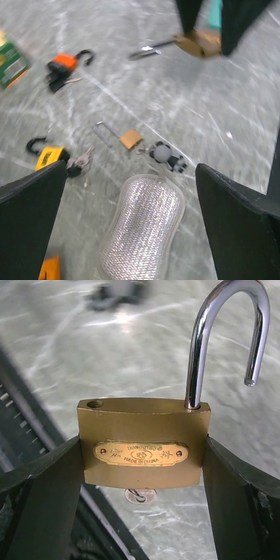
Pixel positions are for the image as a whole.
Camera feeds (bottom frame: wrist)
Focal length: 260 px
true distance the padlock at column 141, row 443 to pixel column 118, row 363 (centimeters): 16
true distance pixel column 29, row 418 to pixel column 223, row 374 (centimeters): 24
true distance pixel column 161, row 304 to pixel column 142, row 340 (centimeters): 4
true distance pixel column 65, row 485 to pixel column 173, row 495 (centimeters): 21
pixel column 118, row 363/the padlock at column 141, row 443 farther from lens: pixel column 118, row 363
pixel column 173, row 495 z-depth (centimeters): 31
